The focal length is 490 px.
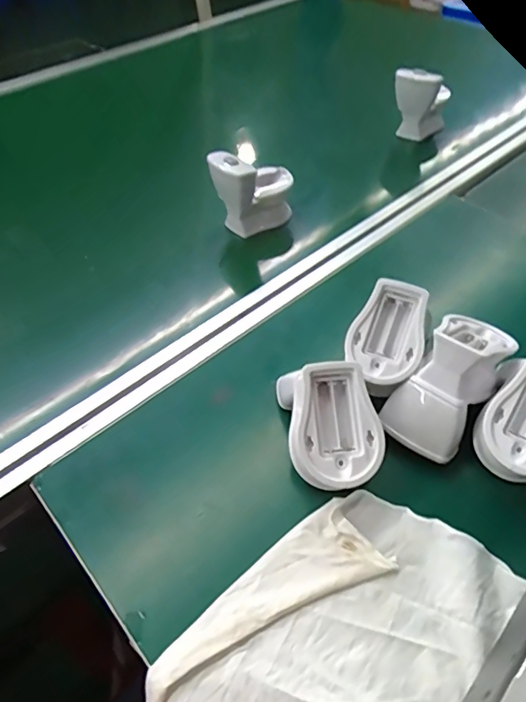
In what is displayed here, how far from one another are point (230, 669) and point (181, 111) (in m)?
1.24

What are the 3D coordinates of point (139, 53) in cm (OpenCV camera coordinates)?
(-25.5, -61.3, 101.7)

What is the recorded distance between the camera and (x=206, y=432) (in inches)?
21.53

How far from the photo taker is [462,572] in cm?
33.9

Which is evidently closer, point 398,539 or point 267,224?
point 398,539

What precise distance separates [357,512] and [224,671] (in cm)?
14.1

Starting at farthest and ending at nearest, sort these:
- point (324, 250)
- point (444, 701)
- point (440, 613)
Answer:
point (324, 250)
point (440, 613)
point (444, 701)

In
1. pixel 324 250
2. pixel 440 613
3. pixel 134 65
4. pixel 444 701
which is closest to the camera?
pixel 444 701

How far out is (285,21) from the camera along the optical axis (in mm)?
1317

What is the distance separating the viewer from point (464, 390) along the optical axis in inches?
15.01

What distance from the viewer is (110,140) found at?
3.523ft

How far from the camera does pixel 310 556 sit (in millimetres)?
355

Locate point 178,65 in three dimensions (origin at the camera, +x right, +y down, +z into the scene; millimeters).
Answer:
(-193, -649, 1122)

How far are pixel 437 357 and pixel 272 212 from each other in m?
0.33

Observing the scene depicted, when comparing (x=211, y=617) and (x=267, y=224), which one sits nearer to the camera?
(x=211, y=617)

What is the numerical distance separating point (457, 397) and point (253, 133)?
1.28m

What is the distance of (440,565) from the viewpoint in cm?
34.7

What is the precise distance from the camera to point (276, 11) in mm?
1252

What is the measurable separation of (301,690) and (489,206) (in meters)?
0.60

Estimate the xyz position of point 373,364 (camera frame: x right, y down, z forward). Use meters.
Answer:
(0.093, 0.012, 0.414)

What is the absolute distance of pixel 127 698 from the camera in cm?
44.5

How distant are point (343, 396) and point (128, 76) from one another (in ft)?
3.11

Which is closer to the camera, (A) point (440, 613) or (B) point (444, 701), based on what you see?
(B) point (444, 701)
